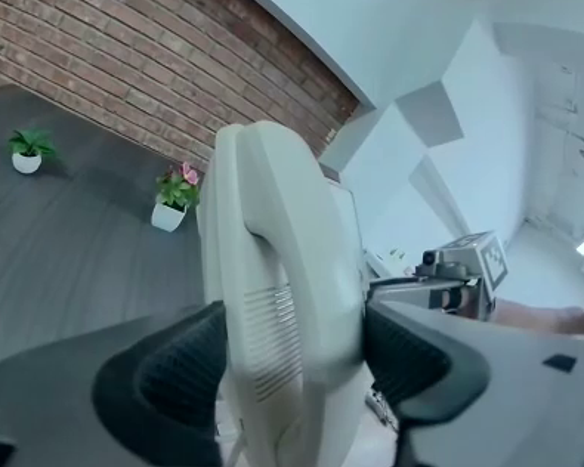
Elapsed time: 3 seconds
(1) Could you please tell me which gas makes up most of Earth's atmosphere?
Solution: Nitrogen.
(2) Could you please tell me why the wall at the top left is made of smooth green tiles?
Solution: It's actually reddish-brown brick.
(3) What's the range from the camera to the handset at 283,300?
Solution: 101 mm
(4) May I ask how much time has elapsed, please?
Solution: 3 seconds.
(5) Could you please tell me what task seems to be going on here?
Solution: Gripping a white telephone.
(6) Quick one: depth of the point at 470,246?
Solution: 219 mm
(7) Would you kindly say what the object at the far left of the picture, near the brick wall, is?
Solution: It is a small green plant in a white pot.
